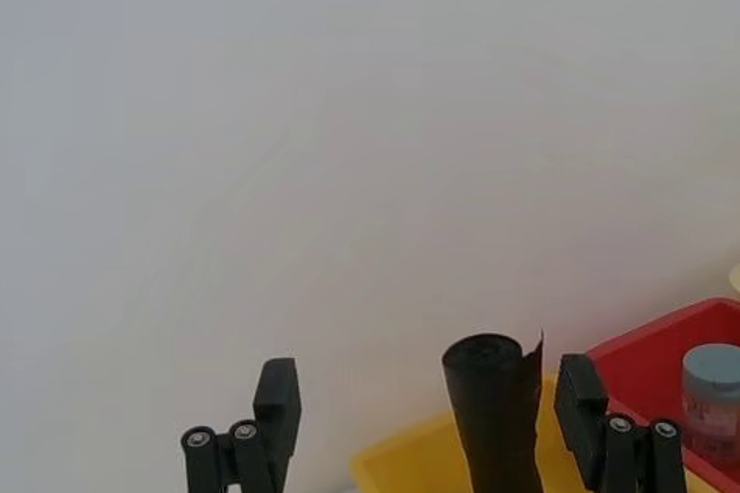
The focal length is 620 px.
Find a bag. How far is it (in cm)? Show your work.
Location: (493, 422)
Endpoints: (455, 423), (536, 421)
Size in pixels = √((536 - 455)² + (423 - 421)²) = 81 px
Actual size ≈ 4.4 cm
Distance from the camera = focal length · actual size / size in pixels = 620 · 4.4 / 81 = 33.7 cm
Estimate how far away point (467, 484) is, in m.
0.447
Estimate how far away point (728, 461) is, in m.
0.436
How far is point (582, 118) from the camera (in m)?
0.468
